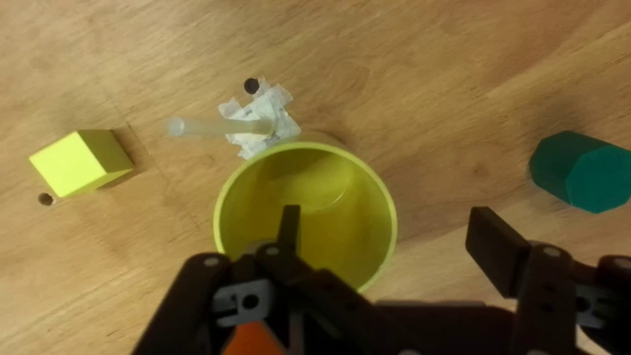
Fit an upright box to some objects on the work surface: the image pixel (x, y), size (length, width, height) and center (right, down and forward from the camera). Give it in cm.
yellow block: [81, 161], [3.7, 3.2, 2.9], [-13.6, -1.0, 21.8] cm

